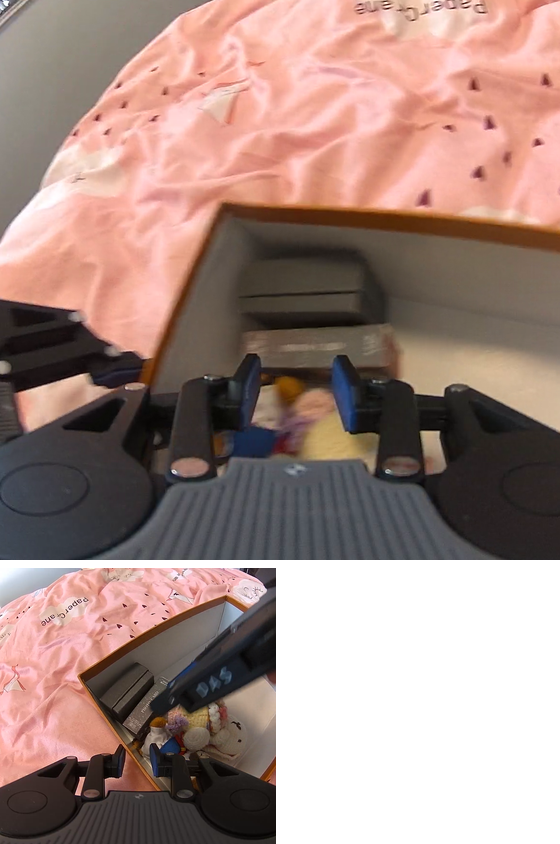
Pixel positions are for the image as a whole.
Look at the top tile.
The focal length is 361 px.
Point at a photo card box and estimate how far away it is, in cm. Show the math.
Location: (317, 351)
Edges: (319, 328), (319, 369)
Apparent size = 369 - 328 = 41 px
Physical size ≈ 2.4 cm
Depth = focal length * physical size / apparent size = 361 * 2.4 / 41 = 21.1 cm
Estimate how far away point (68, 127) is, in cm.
115.0
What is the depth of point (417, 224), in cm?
15.3
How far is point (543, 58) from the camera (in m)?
0.252
